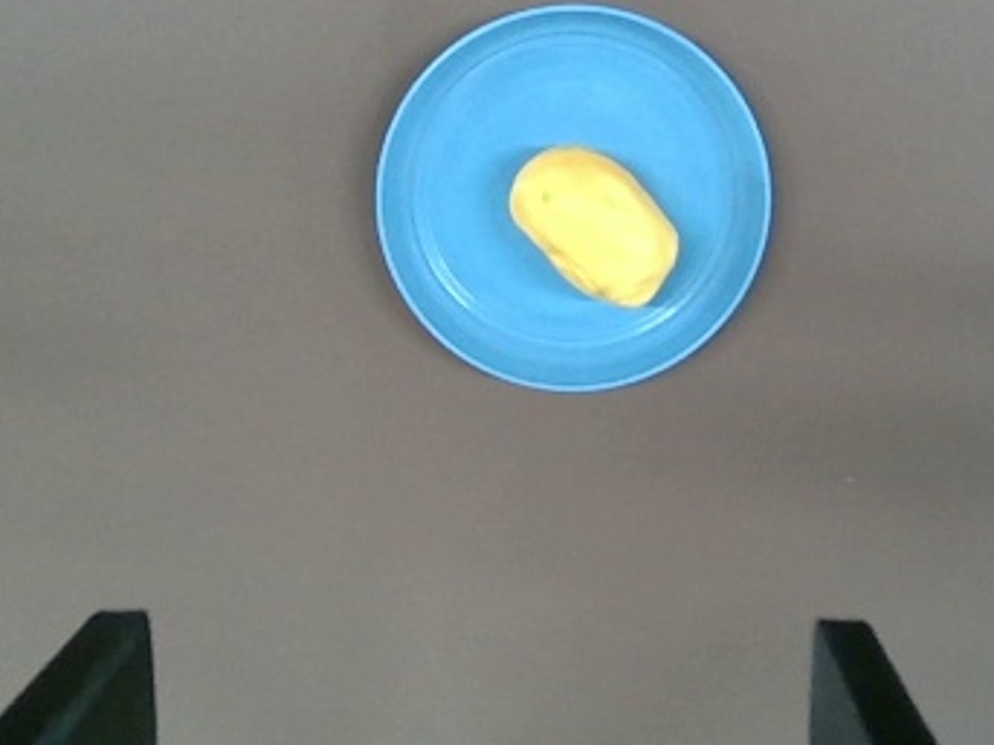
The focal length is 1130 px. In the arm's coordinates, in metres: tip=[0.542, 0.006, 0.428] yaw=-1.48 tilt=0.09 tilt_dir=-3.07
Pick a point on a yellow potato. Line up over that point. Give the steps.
Yellow potato: at (581, 204)
Going straight down, the gripper lands at: (537, 194)
Gap right in the picture ≈ 0.021 m
Gap up in the picture ≈ -0.004 m
Picture right, in the arm's axes = (cos(yaw), sin(yaw)) = (cos(-1.48), sin(-1.48)) = (0.091, -0.996)
Picture up, in the arm's axes = (-sin(yaw), cos(yaw)) = (0.996, 0.091)
Move = gap right × picture right + gap up × picture up = 0.021 × (0.091, -0.996) + (-0.004) × (0.996, 0.091) = (-0.002, -0.021) m
Target = tip + move = (0.542, 0.006) + (-0.002, -0.021) = (0.540, -0.015) m
Length of the move = √((-0.002)² + (-0.021)²) = 0.021 m
Lined up before moving (within 0.02 m)? 0.021 ≥ 0.02, so no
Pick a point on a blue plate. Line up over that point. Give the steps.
Blue plate: at (563, 73)
Going straight down, the gripper lands at: (537, 194)
Gap right in the picture ≈ 0.013 m
Gap up in the picture ≈ 0.055 m
Picture right, in the arm's axes = (cos(yaw), sin(yaw)) = (cos(-1.48), sin(-1.48)) = (0.091, -0.996)
Picture up, in the arm's axes = (-sin(yaw), cos(yaw)) = (0.996, 0.091)
Move = gap right × picture right + gap up × picture up = 0.013 × (0.091, -0.996) + 0.055 × (0.996, 0.091) = (0.056, -0.008) m
Target = tip + move = (0.542, 0.006) + (0.056, -0.008) = (0.598, -0.002) m
Length of the move = √(0.056² + (-0.008)²) = 0.057 m
Lined up before moving (within 0.02 m)? 0.057 ≥ 0.02, so no
